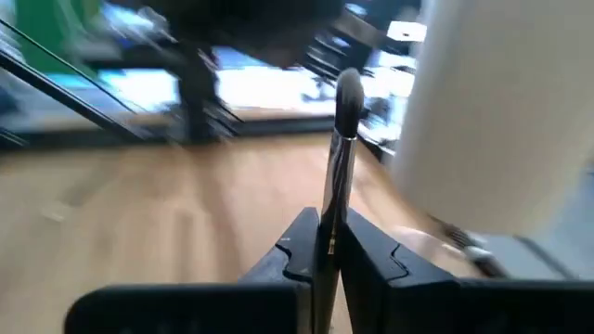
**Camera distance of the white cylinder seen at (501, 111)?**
It's roughly 20.3 centimetres from the lens.

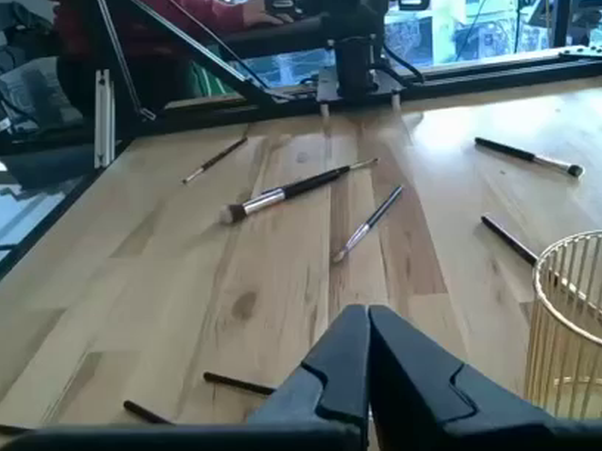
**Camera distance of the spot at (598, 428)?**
It's roughly 3.4 centimetres from the lens.

